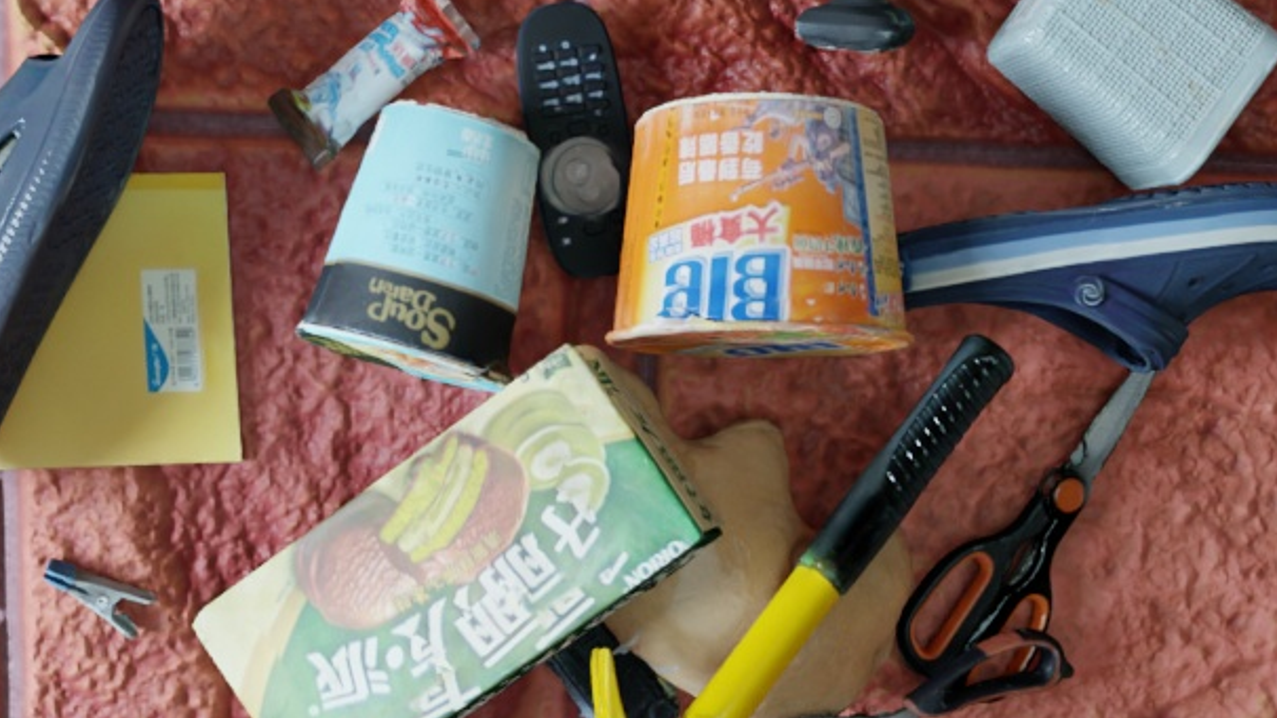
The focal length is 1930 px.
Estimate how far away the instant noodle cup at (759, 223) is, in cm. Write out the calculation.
Edges: (623, 229), (896, 229)
Actual size across the line of sight ≈ 13.3 cm
Apparent size = 896 − 623 = 273 px
Depth = focal length × actual size / apparent size = 1930 × 13.3 / 273 = 94.0 cm
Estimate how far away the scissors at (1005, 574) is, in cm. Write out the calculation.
Edges: (897, 629), (1156, 376)
Actual size across the line of sight ≈ 19.8 cm
Apparent size = √((1156 − 897)² + (629 − 376)²) = 362 px
Depth = focal length × actual size / apparent size = 1930 × 19.8 / 362 = 105.6 cm
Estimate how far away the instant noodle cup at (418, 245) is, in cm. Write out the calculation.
Edges: (475, 115), (397, 369)
Actual size across the line of sight ≈ 12.8 cm
Apparent size = √((475 − 397)² + (369 − 115)²) = 266 px
Depth = focal length × actual size / apparent size = 1930 × 12.8 / 266 = 92.9 cm
